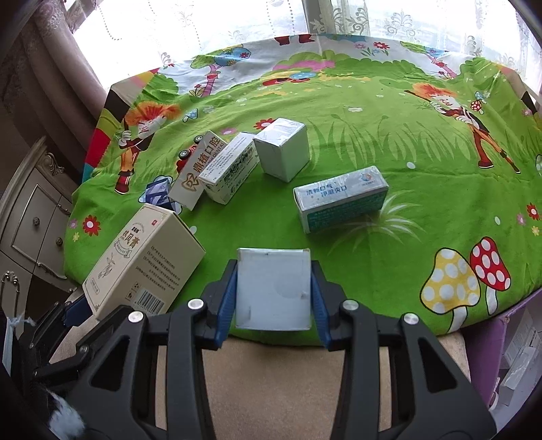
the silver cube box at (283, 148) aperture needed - 0.050 m
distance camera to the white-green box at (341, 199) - 0.140 m
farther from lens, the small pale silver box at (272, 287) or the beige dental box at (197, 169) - the beige dental box
